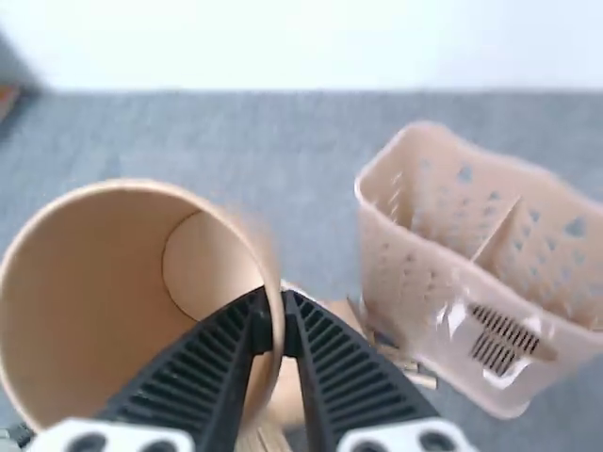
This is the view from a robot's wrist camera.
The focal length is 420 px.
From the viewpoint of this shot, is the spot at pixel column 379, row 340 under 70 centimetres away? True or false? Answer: true
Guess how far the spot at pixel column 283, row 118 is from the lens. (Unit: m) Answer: 0.507 metres
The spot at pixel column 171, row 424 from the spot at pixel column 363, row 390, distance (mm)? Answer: 38 millimetres
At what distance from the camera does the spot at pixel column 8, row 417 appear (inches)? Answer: 14.5 inches
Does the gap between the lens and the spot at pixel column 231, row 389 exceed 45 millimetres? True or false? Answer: true
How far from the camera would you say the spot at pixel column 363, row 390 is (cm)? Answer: 8.7 centimetres
